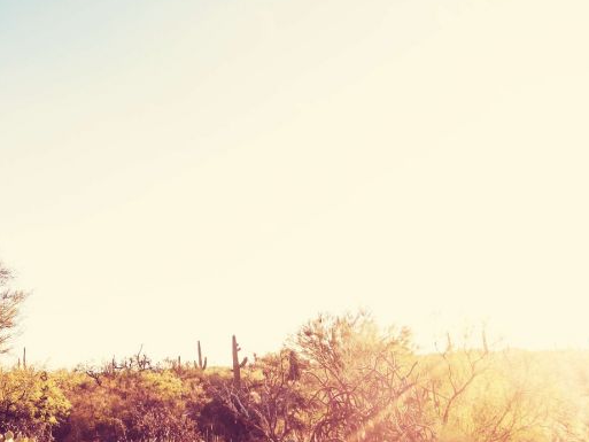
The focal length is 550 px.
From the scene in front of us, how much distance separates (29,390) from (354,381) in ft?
27.5

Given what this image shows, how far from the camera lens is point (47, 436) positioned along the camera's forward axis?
11752 mm

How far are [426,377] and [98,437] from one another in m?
8.14

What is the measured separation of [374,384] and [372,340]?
190cm

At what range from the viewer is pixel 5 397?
1133 centimetres

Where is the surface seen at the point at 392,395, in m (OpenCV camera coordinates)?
(1.27, 2.40, 7.70)

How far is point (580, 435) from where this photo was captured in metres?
9.18

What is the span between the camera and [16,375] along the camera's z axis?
1207 centimetres

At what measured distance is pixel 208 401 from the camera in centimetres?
1586

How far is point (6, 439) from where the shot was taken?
9.90 meters

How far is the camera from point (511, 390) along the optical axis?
929 centimetres

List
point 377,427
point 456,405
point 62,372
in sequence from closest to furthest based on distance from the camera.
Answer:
point 377,427 → point 456,405 → point 62,372

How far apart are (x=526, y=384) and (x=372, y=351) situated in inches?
114

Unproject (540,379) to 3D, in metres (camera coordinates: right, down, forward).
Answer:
(4.21, 2.87, 10.58)

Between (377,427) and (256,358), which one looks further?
(256,358)

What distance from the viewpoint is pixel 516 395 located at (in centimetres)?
906

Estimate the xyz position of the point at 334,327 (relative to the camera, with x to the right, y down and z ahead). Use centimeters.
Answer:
(66, 195, 1007)

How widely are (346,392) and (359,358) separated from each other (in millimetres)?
885

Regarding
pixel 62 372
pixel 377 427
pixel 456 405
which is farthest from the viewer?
pixel 62 372

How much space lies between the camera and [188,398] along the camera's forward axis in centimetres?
1613

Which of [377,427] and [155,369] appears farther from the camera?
[155,369]

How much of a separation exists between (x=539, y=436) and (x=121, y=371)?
1279 cm
